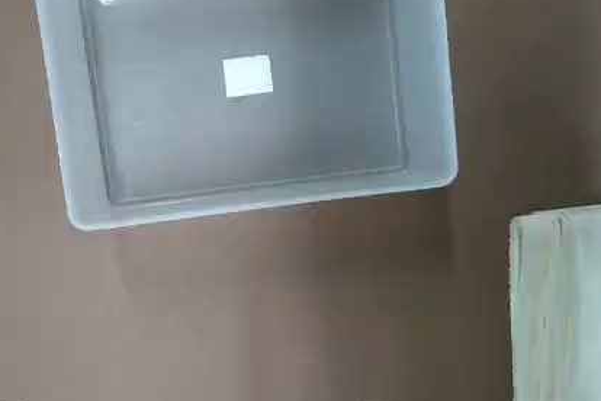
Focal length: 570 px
How wide must the gripper open to fit around the small white label near (247, 74)?
[A] 1cm [B] 2cm [C] 4cm [D] 9cm
Answer:
[C]
